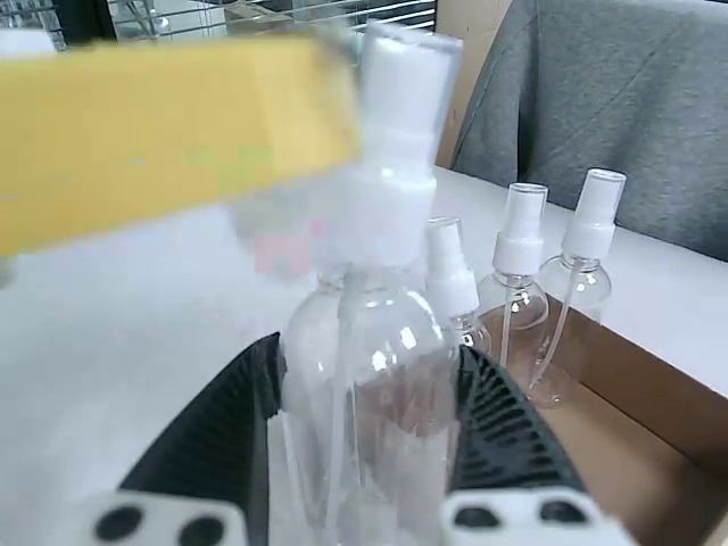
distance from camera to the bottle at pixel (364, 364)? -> ~0.114 m
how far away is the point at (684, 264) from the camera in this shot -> ~0.519 m
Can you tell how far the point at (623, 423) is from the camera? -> ~0.346 m
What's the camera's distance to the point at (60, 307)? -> ~0.438 m
